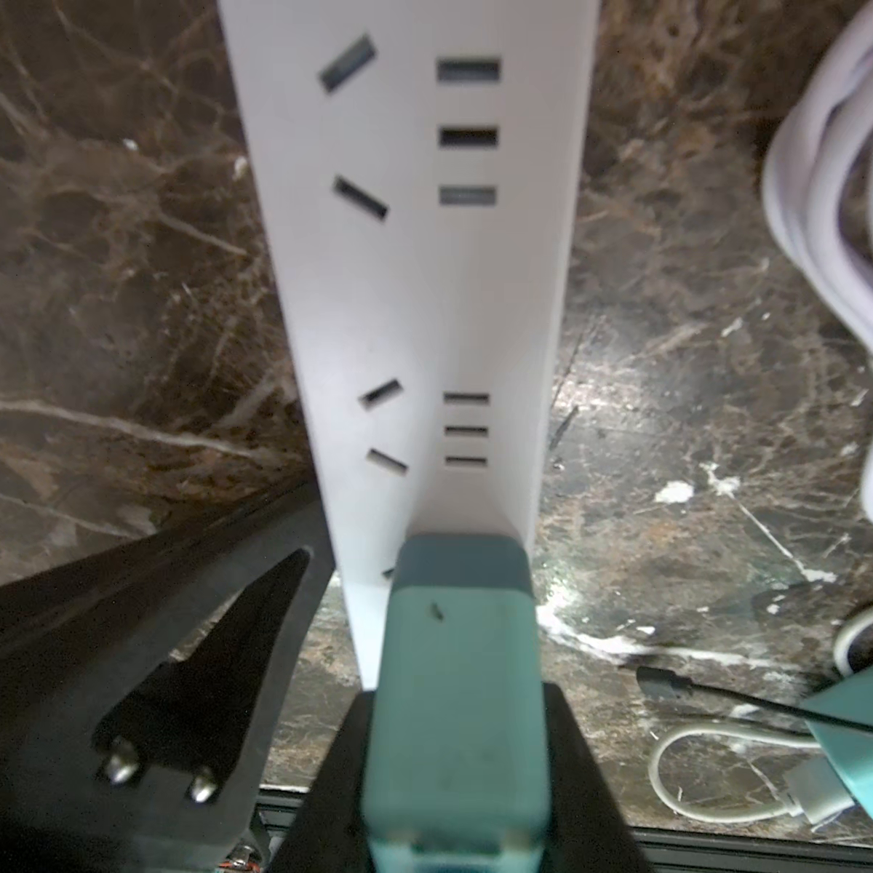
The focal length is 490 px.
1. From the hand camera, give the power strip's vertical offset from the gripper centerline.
77 millimeters up
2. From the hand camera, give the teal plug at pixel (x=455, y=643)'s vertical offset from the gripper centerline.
25 millimeters up
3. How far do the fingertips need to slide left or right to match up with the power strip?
7 millimeters left
